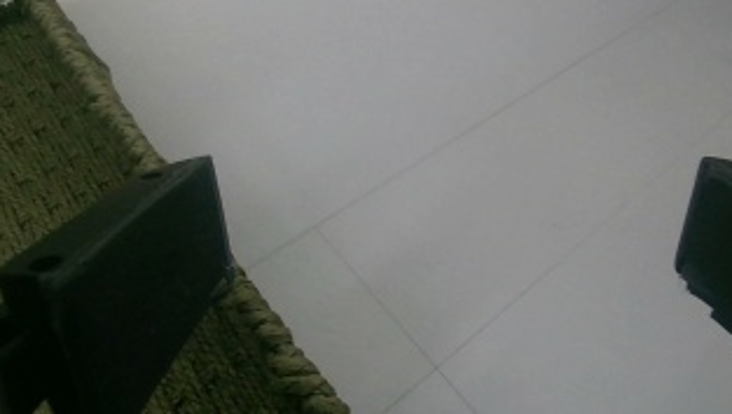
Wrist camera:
How far are the spot at pixel (45, 249) and the spot at pixel (272, 101) from each other?
A. 4.7 inches
B. 9.8 inches
Answer: B.
From the camera's point of view, is the spot at pixel (588, 139) more than 5 inches away?
A. No
B. Yes
Answer: B.
Is the spot at pixel (36, 153) farther from the camera than the spot at pixel (108, 267), or is it the other way around?
A. the spot at pixel (36, 153)
B. the spot at pixel (108, 267)
Answer: A.
